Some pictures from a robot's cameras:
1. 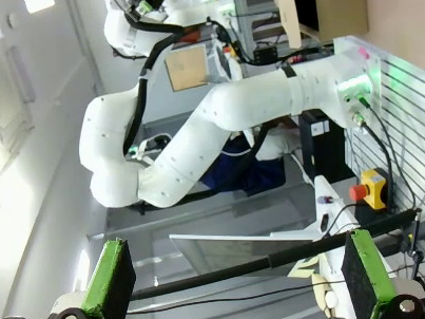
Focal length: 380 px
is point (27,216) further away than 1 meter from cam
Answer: yes
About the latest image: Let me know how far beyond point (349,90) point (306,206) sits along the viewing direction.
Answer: 3.02 meters
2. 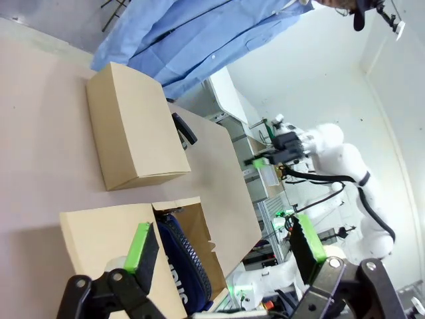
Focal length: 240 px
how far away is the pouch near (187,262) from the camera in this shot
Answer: 0.40 meters
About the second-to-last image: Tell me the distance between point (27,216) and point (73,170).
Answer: 1.22 meters
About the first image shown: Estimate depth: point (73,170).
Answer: 3.82 meters
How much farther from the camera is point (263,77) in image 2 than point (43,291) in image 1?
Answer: 0.40 meters
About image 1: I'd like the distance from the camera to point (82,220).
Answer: 3.74 meters
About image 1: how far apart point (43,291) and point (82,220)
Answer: 1.23 meters
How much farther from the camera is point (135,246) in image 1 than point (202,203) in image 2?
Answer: 3.26 meters
